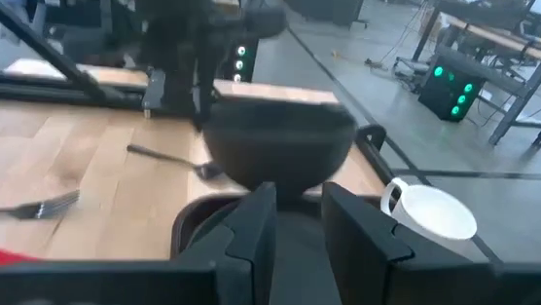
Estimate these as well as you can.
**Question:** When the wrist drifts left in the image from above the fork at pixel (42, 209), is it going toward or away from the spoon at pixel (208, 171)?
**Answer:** away from

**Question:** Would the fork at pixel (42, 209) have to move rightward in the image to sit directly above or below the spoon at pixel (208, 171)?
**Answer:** yes

